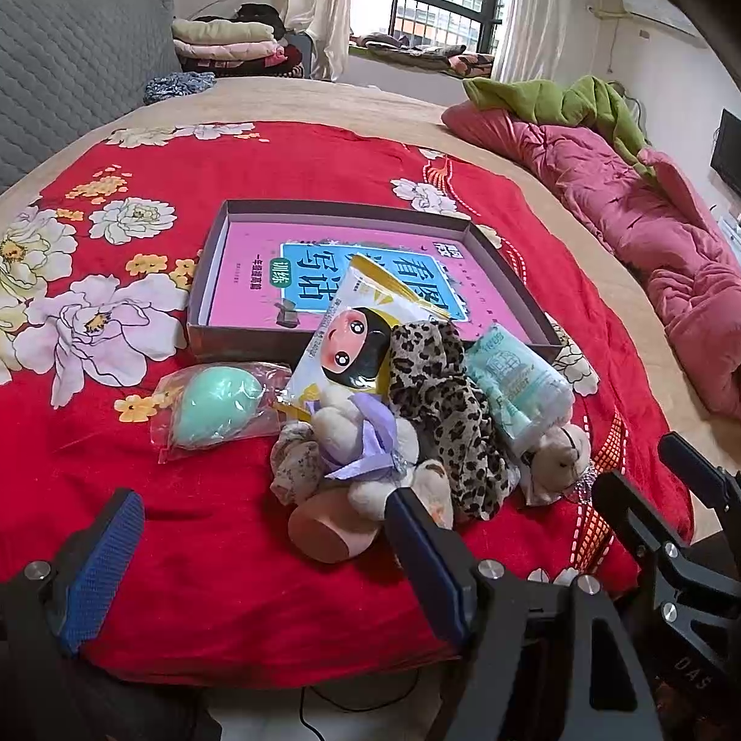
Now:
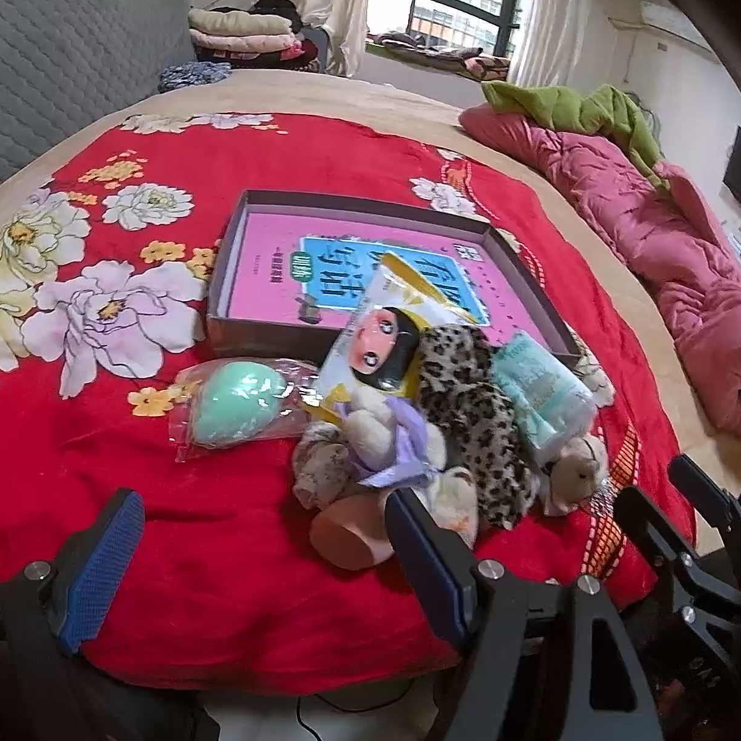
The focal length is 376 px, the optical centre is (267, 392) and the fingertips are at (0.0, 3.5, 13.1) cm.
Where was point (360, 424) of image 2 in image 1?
[326, 420]
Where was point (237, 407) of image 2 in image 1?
[214, 410]
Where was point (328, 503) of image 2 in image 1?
[304, 499]
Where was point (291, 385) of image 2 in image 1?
[265, 387]
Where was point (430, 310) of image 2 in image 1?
[401, 308]
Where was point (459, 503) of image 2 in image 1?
[432, 494]
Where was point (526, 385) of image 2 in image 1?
[500, 377]
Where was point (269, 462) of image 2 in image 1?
[247, 461]
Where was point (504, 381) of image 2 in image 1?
[479, 374]
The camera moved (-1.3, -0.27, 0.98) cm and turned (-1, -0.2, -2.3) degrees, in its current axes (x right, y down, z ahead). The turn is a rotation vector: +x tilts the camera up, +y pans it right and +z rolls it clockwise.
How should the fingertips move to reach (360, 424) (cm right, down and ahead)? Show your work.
In image 1: (326, 420)
Lens distortion: small
Without the rotation = (326, 420) rotated by (1, 0.2, 2.3) degrees = (326, 416)
Parallax in x = 326 - 360 = -34 px
Pixels from centre = 326 - 267 = 59 px
Depth = (focal length * move right - pixels from centre * move ahead) / parallax = (376 * (-1.3) - 59 * 0.98) / (-34) = (-488.8 - 57.82) / (-34) = -546.62 / (-34) = 16.1 cm
Right of the camera = (x - centre x) * depth / focal length = (360 - 267) * 16.1 / 376 = 4.0 cm
Down from the camera = (y - centre y) * depth / focal length = (424 - 392) * 16.1 / 376 = 1.4 cm
From the fingertips = (right, down, depth) - fingertips = (4.0, 1.4, 16.1) - (0.0, 3.5, 13.1) = (4.0, -2.1, 3.0) cm
Between the fingers? no
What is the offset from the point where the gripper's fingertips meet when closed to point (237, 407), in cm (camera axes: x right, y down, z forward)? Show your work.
In image 1: (214, 410)
Lens distortion: small
Without the rotation = (214, 410) rotated by (1, 0.2, 2.3) degrees = (215, 401)
Parallax in x = 215 - 237 = -22 px
Pixels from centre = 215 - 267 = -52 px
Depth = (focal length * move right - pixels from centre * move ahead) / parallax = (376 * (-1.3) - (-52) * 0.98) / (-22) = (-488.8 - (-50.96)) / (-22) = -437.84 / (-22) = 19.9 cm
Right of the camera = (x - centre x) * depth / focal length = (237 - 267) * 19.9 / 376 = -1.6 cm
Down from the camera = (y - centre y) * depth / focal length = (407 - 392) * 19.9 / 376 = 0.8 cm
From the fingertips = (right, down, depth) - fingertips = (-1.6, 0.8, 19.9) - (0.0, 3.5, 13.1) = (-1.6, -2.7, 6.8) cm
Between the fingers? no
